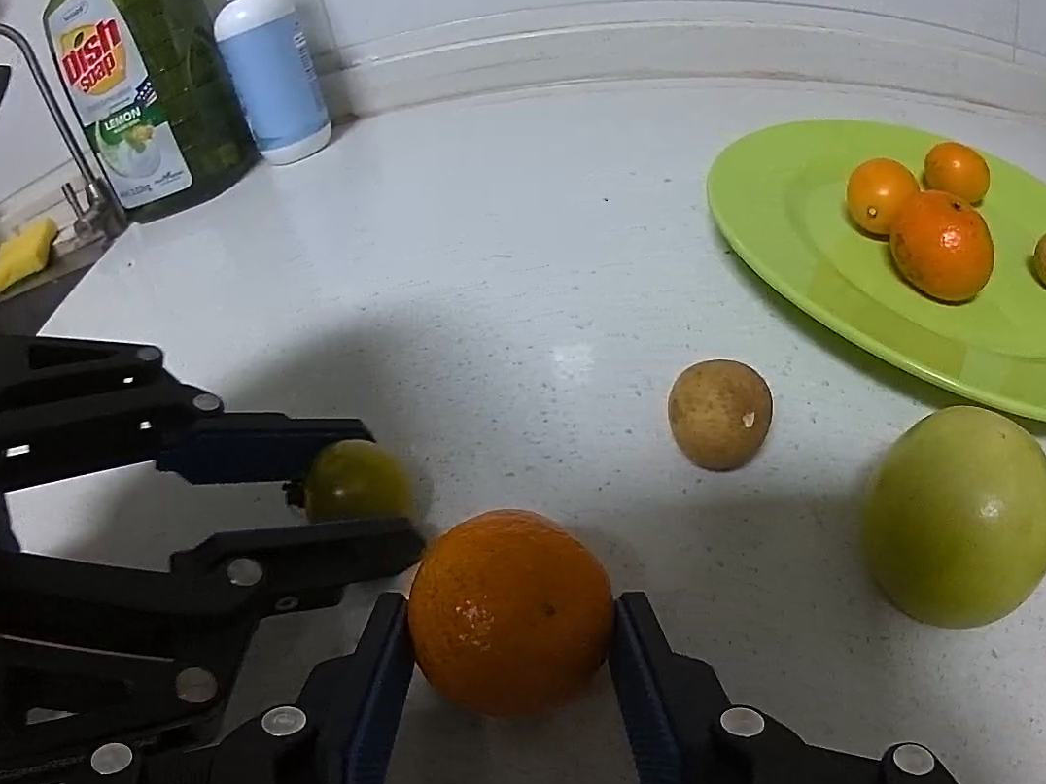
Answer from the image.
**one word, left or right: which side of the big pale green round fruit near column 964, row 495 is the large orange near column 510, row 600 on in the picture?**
Left

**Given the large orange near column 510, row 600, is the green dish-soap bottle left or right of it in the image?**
Left

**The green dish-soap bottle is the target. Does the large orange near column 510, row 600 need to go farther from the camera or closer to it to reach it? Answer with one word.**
Farther

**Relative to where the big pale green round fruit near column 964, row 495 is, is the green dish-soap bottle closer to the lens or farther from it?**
Farther

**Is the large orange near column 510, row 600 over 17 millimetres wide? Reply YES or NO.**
YES

